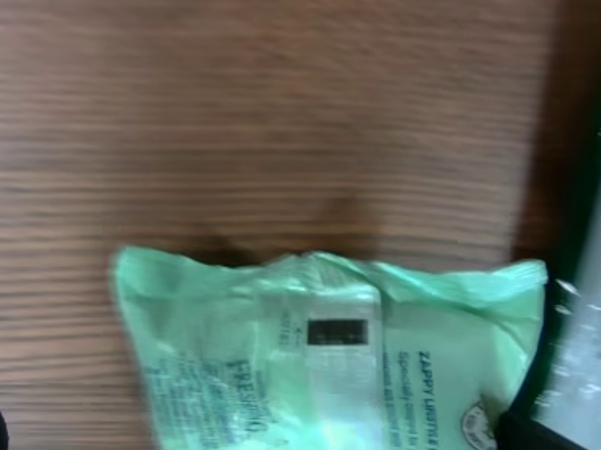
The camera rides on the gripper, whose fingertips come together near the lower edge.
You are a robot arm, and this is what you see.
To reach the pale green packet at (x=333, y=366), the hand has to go right.
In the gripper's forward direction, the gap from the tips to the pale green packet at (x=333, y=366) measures 1 cm.
